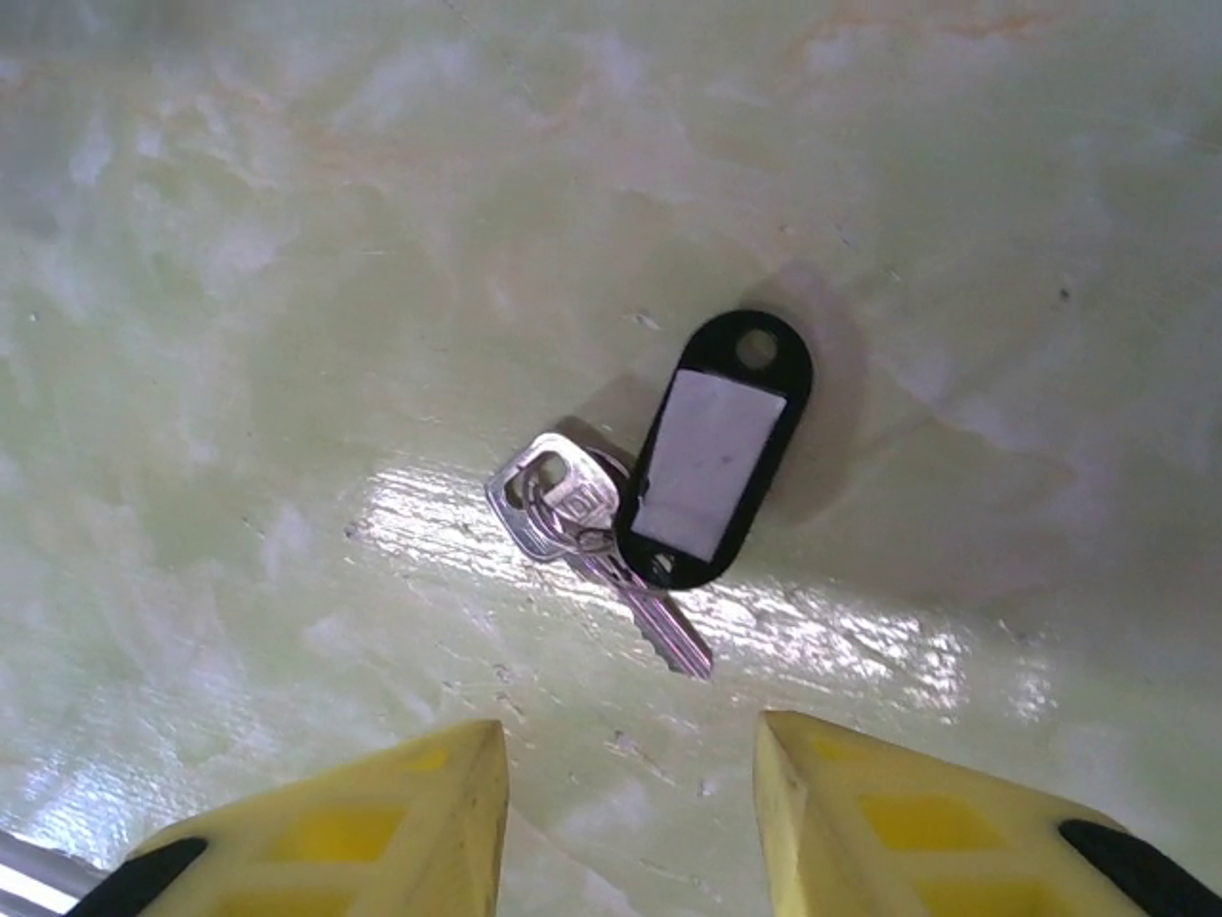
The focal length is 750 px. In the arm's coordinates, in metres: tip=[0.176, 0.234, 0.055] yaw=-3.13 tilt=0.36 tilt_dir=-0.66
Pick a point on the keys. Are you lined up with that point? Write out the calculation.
Keys: pixel (583, 516)
Where the gripper would land: (698, 610)
Offset right in the image ~ -0.021 m
Offset up in the image ~ 0.017 m
Image right, in the arm's axes = (cos(yaw), sin(yaw)) = (cos(-3.13), sin(-3.13)) = (-1.000, -0.012)
Image up, in the arm's axes = (-sin(yaw), cos(yaw)) = (0.012, -1.000)
Move = offset right * image right + offset up * image up = -0.021 * (-1.000, -0.012) + 0.017 * (0.012, -1.000) = (0.021, -0.017) m
Goal = tip + move = (0.176, 0.234) + (0.021, -0.017) = (0.197, 0.217) m
Distance to move = sqrt(0.021**2 + (-0.017)**2) = 0.027 m
Lined up (within 0.02 m)? 0.027 >= 0.02, so no
